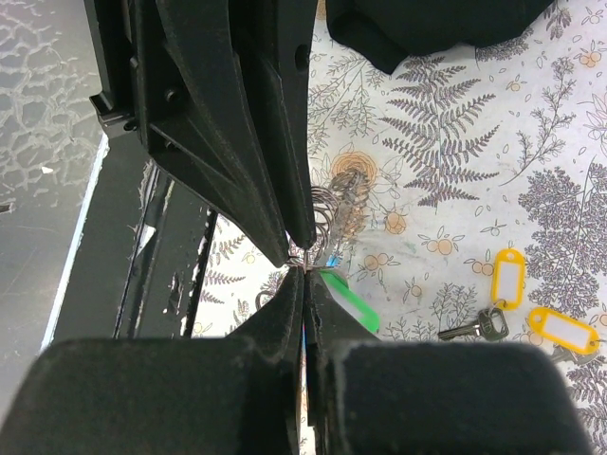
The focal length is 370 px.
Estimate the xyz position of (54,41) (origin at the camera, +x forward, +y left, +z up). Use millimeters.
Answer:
(397, 273, 206)

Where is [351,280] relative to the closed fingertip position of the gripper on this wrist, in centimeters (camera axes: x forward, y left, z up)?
(15.6, -3.7, -2.1)

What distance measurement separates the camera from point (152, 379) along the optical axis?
0.032 meters

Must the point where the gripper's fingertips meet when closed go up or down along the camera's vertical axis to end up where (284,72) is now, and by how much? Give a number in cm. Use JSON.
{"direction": "up", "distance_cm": 7.6}

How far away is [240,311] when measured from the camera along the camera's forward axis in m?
0.312

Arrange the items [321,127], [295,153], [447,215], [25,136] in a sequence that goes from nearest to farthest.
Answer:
1. [295,153]
2. [447,215]
3. [321,127]
4. [25,136]

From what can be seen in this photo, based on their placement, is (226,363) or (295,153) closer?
(226,363)

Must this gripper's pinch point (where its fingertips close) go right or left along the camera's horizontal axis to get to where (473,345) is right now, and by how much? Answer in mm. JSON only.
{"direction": "right", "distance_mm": 16}

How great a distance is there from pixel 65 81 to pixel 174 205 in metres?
0.192

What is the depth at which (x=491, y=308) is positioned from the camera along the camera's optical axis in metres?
0.279

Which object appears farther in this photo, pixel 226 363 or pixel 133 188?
pixel 133 188

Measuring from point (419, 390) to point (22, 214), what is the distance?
0.434 metres

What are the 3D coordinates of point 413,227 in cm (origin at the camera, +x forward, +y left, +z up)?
(30.7, -8.9, 0.4)

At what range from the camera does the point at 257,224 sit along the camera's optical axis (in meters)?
0.154

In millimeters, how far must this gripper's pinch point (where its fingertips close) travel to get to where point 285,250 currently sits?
16

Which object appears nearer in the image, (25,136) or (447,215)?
(447,215)

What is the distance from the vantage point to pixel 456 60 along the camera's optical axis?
33.3 centimetres

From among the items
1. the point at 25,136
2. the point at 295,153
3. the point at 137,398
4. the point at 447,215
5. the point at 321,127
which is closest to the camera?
the point at 137,398

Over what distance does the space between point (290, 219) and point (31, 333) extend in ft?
1.002

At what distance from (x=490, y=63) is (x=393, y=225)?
17.2 cm

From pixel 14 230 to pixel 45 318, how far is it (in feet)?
0.310

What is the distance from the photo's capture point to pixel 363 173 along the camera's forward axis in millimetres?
323

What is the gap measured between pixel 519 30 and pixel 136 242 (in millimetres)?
379

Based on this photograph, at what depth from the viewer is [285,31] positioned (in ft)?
0.412

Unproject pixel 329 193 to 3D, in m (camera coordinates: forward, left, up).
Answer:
(0.323, -0.020, 0.033)

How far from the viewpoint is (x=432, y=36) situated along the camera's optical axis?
0.309 m

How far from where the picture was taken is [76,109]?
1.226ft
